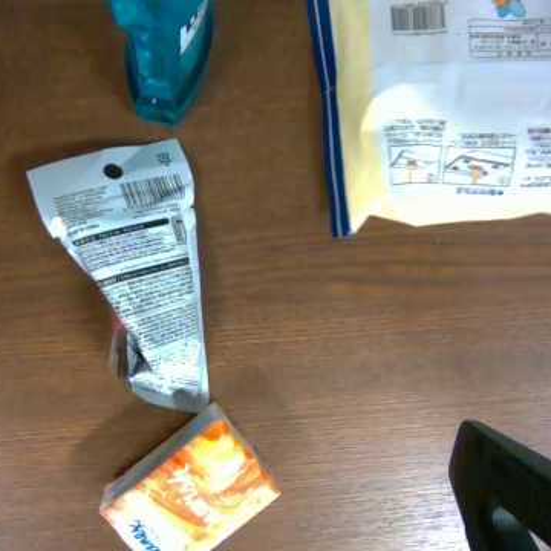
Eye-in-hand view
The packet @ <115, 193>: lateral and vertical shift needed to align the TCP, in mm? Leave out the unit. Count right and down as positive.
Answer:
[-46, -2]
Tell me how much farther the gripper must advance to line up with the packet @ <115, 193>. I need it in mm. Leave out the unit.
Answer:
162
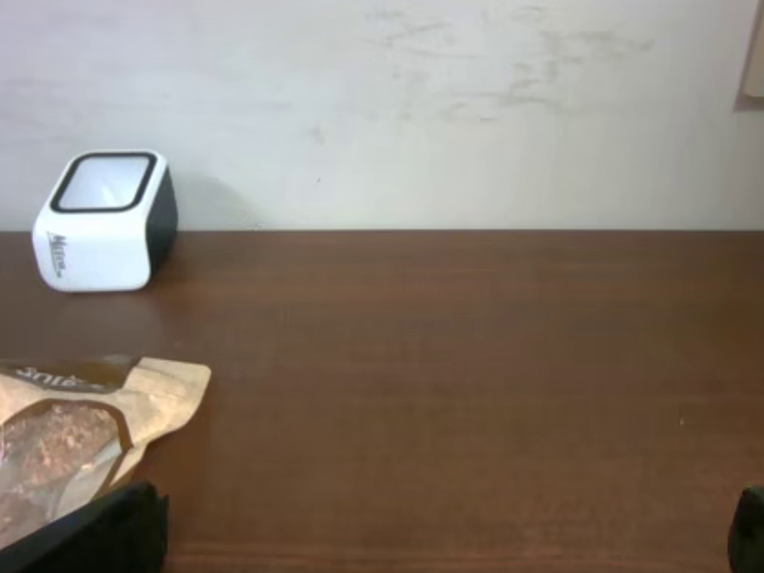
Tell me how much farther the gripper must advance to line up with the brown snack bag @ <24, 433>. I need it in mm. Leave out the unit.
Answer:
170
